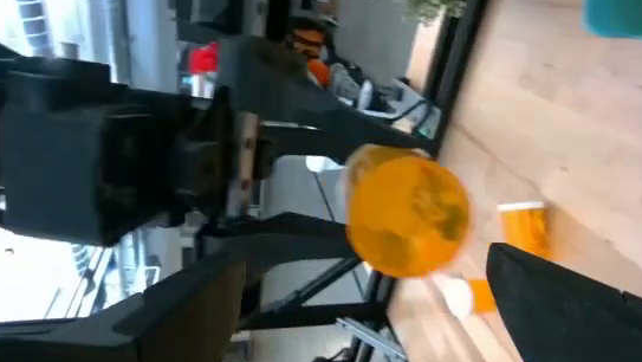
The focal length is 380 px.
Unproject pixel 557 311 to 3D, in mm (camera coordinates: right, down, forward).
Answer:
(49, 27, 76)

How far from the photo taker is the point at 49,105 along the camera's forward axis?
12.3cm

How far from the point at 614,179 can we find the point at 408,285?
0.433m

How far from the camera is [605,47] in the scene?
1.161 feet

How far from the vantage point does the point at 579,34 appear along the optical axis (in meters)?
0.382

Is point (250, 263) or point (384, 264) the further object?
point (250, 263)

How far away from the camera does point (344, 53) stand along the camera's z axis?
12.364ft

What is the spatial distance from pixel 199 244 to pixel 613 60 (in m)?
0.393

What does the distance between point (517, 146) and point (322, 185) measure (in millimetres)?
3671

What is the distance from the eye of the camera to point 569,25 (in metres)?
0.393

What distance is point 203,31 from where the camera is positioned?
160 mm

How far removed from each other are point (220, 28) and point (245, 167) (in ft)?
0.203

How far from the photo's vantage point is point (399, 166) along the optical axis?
12.2cm

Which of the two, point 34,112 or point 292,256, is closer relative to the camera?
point 34,112

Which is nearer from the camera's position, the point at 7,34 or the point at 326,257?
the point at 326,257

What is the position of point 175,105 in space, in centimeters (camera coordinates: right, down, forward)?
(-6.5, -3.4, 17.3)

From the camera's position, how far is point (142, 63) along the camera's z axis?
472.1cm

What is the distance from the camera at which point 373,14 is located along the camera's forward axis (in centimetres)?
310.2

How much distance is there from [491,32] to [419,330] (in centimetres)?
49.2

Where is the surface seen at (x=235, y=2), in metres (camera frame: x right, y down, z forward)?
(-0.036, -0.075, 0.163)

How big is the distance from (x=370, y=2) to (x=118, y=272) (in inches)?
173.68

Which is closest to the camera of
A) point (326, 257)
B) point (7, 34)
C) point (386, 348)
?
point (326, 257)

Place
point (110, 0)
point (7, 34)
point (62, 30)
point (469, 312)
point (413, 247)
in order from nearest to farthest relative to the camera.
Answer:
point (413, 247) < point (469, 312) < point (7, 34) < point (62, 30) < point (110, 0)
